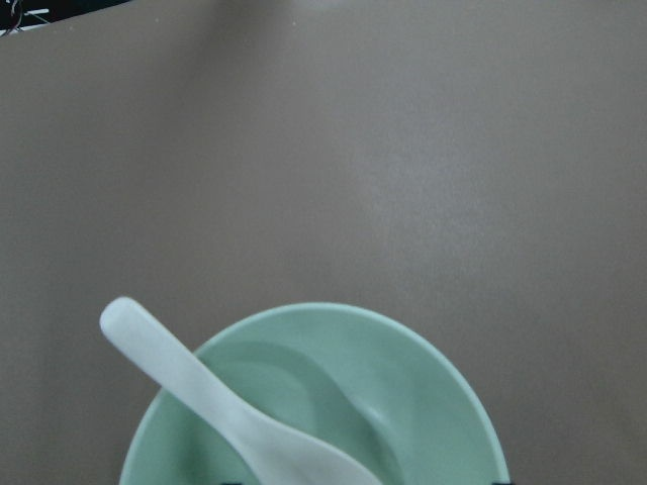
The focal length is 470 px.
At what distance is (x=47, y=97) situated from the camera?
37.5cm

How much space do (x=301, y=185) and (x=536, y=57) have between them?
199mm

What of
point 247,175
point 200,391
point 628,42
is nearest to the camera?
point 200,391

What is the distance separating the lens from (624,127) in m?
0.295

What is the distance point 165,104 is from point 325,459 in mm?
278

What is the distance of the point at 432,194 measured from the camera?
0.932 feet

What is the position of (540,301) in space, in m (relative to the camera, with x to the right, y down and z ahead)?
(0.111, 0.031, 0.241)

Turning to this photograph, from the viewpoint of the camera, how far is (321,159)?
1.013 ft

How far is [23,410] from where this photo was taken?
24.0cm

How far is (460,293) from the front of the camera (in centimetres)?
24.8

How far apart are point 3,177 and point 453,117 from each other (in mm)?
319

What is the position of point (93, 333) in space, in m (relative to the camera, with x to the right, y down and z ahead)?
(-0.128, 0.052, 0.259)

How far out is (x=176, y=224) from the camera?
293 millimetres

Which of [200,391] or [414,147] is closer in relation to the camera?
[200,391]

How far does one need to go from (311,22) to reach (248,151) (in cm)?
14.6

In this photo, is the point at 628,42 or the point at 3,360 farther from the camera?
the point at 628,42

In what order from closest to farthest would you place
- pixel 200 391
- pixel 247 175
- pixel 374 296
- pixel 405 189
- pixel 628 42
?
pixel 200 391 < pixel 374 296 < pixel 405 189 < pixel 247 175 < pixel 628 42

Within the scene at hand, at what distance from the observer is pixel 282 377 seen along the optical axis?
0.215 metres

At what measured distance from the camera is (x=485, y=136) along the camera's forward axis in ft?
0.996

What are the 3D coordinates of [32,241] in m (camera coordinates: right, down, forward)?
(-0.187, 0.001, 0.299)

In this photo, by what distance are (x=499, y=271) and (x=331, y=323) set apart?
104 mm

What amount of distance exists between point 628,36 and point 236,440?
377mm
